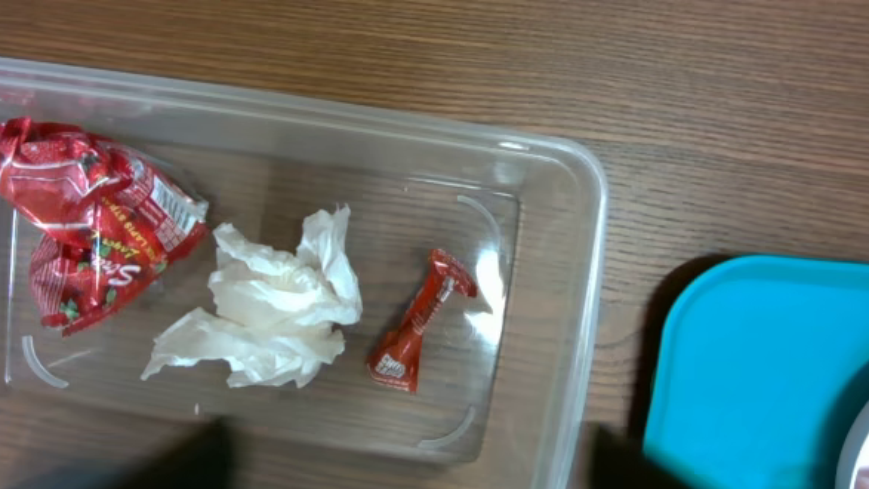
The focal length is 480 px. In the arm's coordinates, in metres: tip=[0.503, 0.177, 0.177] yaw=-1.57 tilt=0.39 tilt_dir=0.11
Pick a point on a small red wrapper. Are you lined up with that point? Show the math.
Small red wrapper: pixel (418, 326)
Spot straight below the gripper: (423, 310)
Offset right in the picture ≈ -0.003 m
Offset up in the picture ≈ -0.009 m
Picture right, in the arm's axes = (cos(yaw), sin(yaw)) = (cos(-1.57), sin(-1.57)) = (0.001, -1.000)
Picture up, in the arm's axes = (-sin(yaw), cos(yaw)) = (1.000, 0.001)
Move = offset right × picture right + offset up × picture up = -0.003 × (0.001, -1.000) + (-0.009) × (1.000, 0.001) = (-0.009, 0.003) m
Goal = tip + move = (0.503, 0.177) + (-0.009, 0.003) = (0.494, 0.180) m
Length of the move = √((-0.009)² + 0.003²) = 0.009 m
Lined up (within 0.02 m)? 0.009 < 0.02, so yes
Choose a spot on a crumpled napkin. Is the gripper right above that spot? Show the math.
Crumpled napkin: pixel (270, 303)
Spot straight below the gripper: (423, 310)
Offset right in the picture ≈ -0.073 m
Offset up in the picture ≈ 0.007 m
Picture right, in the arm's axes = (cos(yaw), sin(yaw)) = (cos(-1.57), sin(-1.57)) = (0.001, -1.000)
Picture up, in the arm's axes = (-sin(yaw), cos(yaw)) = (1.000, 0.001)
Move = offset right × picture right + offset up × picture up = -0.073 × (0.001, -1.000) + 0.007 × (1.000, 0.001) = (0.007, 0.073) m
Goal = tip + move = (0.503, 0.177) + (0.007, 0.073) = (0.510, 0.250) m
Length of the move = √(0.007² + 0.073²) = 0.073 m
Lined up (within 0.02 m)? 0.073 ≥ 0.02, so no
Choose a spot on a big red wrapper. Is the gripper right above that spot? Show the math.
Big red wrapper: pixel (85, 223)
Spot straight below the gripper: (423, 310)
Offset right in the picture ≈ -0.178 m
Offset up in the picture ≈ 0.044 m
Picture right, in the arm's axes = (cos(yaw), sin(yaw)) = (cos(-1.57), sin(-1.57)) = (0.001, -1.000)
Picture up, in the arm's axes = (-sin(yaw), cos(yaw)) = (1.000, 0.001)
Move = offset right × picture right + offset up × picture up = -0.178 × (0.001, -1.000) + 0.044 × (1.000, 0.001) = (0.044, 0.178) m
Goal = tip + move = (0.503, 0.177) + (0.044, 0.178) = (0.547, 0.355) m
Length of the move = √(0.044² + 0.178²) = 0.183 m
Lined up (within 0.02 m)? 0.183 ≥ 0.02, so no
